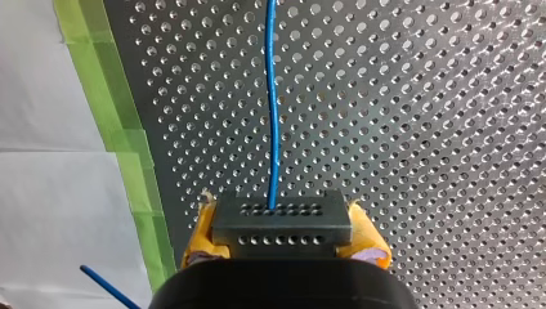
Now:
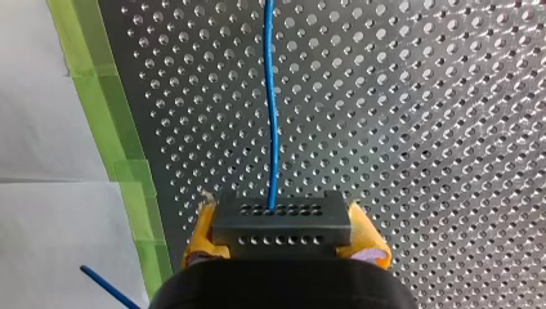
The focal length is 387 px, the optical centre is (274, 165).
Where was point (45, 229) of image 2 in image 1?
[42, 200]
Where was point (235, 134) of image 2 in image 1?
[233, 104]
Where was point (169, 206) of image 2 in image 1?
[167, 177]
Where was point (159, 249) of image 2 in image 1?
[156, 220]
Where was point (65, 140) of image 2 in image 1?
[60, 109]
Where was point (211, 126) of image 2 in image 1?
[209, 96]
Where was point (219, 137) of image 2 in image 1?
[217, 106]
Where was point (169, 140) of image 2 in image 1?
[166, 110]
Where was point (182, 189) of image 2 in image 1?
[179, 160]
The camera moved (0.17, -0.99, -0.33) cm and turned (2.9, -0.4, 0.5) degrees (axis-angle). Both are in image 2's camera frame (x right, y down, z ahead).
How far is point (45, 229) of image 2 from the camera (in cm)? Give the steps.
Match in image 1: (42, 200)
Lens distortion: small
Corrected for the turn = (42, 200) rotated by (-2.9, 0.4, -0.5) degrees = (45, 222)
Parallax in y = 222 - 229 = -7 px, too small to triangulate
Depth by eye ~ 49.4 cm
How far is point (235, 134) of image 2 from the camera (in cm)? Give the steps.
Match in image 1: (233, 104)
Lens distortion: small
Corrected for the turn = (233, 104) rotated by (-2.9, 0.4, -0.5) degrees = (236, 124)
Parallax in y = 124 - 134 = -10 px
Pixels from centre = 124 - 165 = -41 px
Depth = (focal length * move down - pixels from centre * move ahead) / parallax = (387 * (-0.99) - (-41) * (-0.33)) / (-10) = (-383.13 - 13.53) / (-10) = -396.66 / (-10) = 39.7 cm
